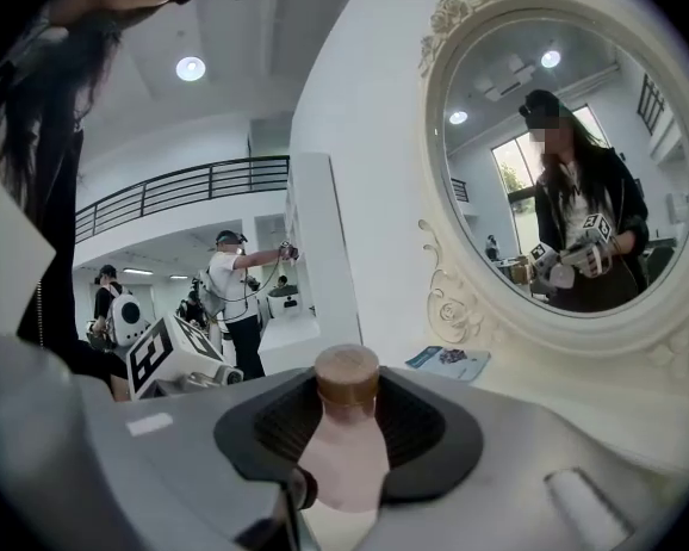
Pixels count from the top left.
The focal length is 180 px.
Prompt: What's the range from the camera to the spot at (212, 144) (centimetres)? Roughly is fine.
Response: 291 centimetres

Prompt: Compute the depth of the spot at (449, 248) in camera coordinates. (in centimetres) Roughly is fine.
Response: 34 centimetres

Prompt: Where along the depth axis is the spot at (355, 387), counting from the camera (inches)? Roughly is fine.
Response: 3 inches

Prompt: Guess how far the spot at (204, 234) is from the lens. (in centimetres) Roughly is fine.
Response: 292 centimetres

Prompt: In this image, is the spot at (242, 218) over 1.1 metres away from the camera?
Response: Yes

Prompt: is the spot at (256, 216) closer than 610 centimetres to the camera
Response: Yes

